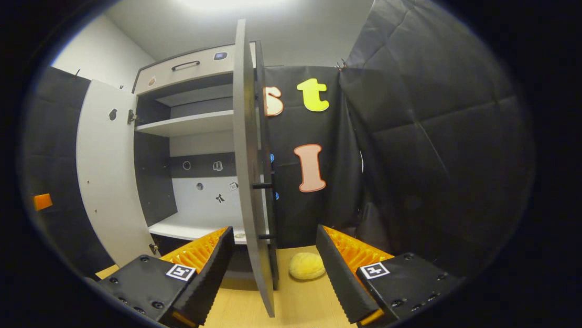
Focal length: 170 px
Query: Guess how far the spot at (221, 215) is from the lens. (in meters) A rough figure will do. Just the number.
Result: 0.63
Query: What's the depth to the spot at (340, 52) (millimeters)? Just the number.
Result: 1104
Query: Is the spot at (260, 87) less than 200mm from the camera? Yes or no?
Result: no
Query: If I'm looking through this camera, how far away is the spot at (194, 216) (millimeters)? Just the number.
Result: 624
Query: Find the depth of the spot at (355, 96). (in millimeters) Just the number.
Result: 868
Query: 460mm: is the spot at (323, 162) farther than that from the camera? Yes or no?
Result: yes
